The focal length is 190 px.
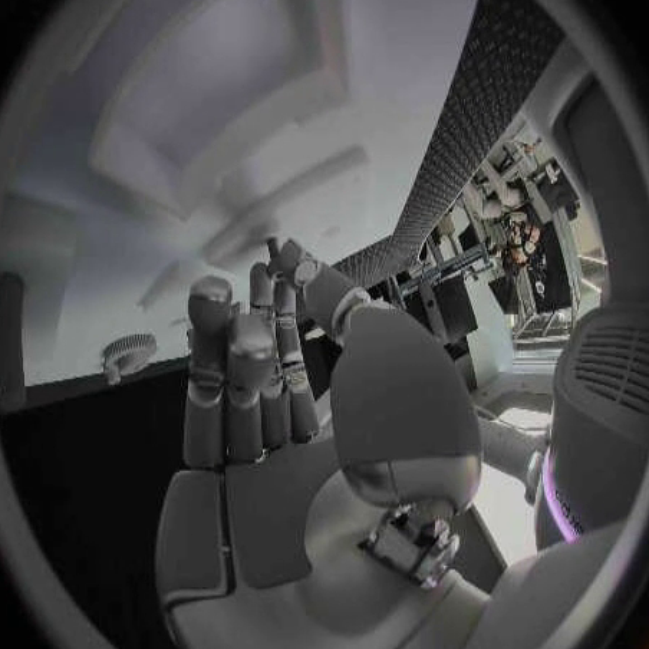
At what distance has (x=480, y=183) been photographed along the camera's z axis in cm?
153.5

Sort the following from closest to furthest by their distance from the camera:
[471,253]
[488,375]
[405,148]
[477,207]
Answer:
[405,148] < [471,253] < [477,207] < [488,375]

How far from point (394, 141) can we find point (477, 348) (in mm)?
3472

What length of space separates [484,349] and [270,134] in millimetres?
3586

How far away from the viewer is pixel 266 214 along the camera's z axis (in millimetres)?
102

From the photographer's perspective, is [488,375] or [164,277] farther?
[488,375]

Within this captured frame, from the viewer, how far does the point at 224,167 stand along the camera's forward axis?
65 mm

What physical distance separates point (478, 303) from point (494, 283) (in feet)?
1.230

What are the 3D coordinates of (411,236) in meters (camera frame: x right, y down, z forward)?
(0.146, -0.119, 0.291)

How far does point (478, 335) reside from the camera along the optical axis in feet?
8.206

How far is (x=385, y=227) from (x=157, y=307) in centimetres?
24.2

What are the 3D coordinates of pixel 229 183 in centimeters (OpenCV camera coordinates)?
(-4.4, -5.2, 7.3)

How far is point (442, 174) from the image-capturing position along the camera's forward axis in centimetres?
14.2

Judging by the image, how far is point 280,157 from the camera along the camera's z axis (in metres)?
0.075

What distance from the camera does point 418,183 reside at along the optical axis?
0.147 metres

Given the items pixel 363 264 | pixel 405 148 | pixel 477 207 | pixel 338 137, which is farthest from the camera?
pixel 477 207

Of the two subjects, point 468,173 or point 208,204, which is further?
point 468,173

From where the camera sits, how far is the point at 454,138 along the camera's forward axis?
3.84 inches

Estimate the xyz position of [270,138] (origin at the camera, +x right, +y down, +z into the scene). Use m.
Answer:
(-0.022, -0.061, 0.063)

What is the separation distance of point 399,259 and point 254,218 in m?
0.382

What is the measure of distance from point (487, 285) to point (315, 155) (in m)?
3.472

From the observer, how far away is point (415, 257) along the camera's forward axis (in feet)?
1.543
